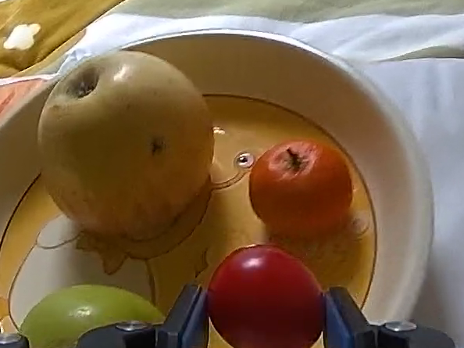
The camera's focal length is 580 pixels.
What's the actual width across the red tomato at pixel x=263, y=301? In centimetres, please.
2.9
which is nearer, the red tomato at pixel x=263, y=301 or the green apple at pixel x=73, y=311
red tomato
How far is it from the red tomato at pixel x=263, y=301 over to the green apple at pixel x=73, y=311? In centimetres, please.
6.9
